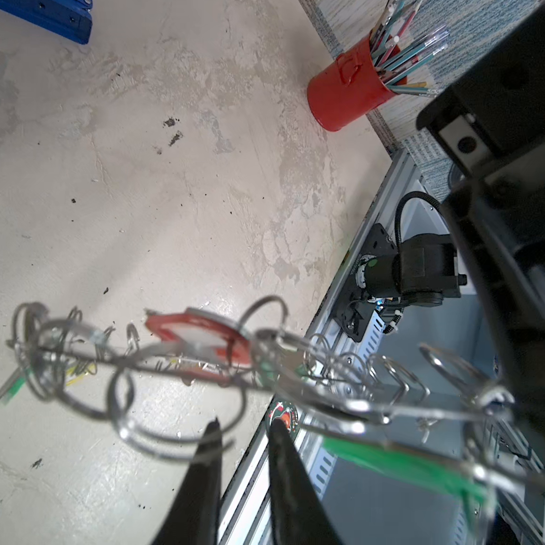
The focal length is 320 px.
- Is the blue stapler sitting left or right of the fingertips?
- Hmm, left.
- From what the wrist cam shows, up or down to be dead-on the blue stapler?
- It has to go up to point at the blue stapler.
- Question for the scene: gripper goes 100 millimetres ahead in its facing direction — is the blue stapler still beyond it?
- Yes
